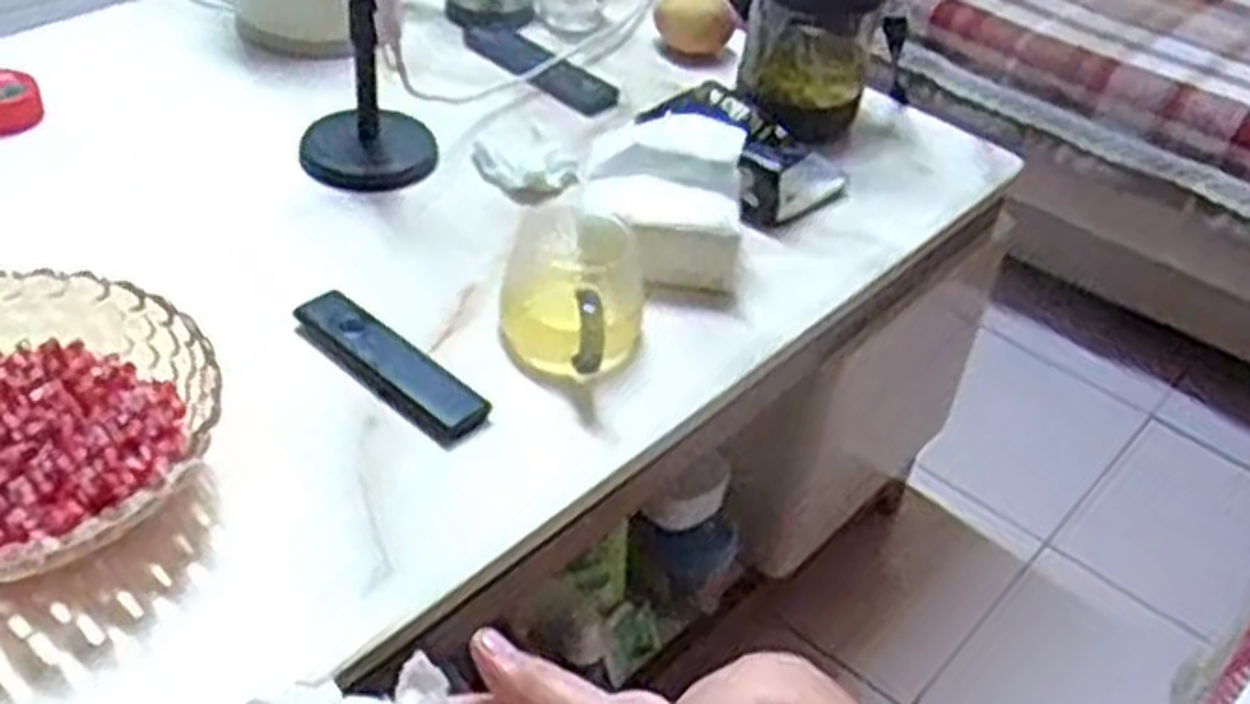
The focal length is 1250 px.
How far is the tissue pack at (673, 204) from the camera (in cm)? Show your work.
Opposite edges: (665, 116), (666, 288)
Actual size across the view ≈ 12.7 cm
Size in pixels = √((666 - 665)² + (288 - 116)²) = 172 px
Depth = focal length × actual size / size in pixels = 1250 × 12.7 / 172 = 92.3 cm
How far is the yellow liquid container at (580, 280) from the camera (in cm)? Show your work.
Opposite edges: (571, 203), (571, 380)
Actual size across the view ≈ 12.1 cm
Size in pixels = 380 - 203 = 177 px
Depth = focal length × actual size / size in pixels = 1250 × 12.1 / 177 = 85.5 cm
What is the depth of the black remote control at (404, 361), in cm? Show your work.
Opposite edges: (304, 302), (474, 430)
Actual size across the view ≈ 14.1 cm
Size in pixels = √((474 - 304)² + (430 - 302)²) = 213 px
Depth = focal length × actual size / size in pixels = 1250 × 14.1 / 213 = 82.7 cm
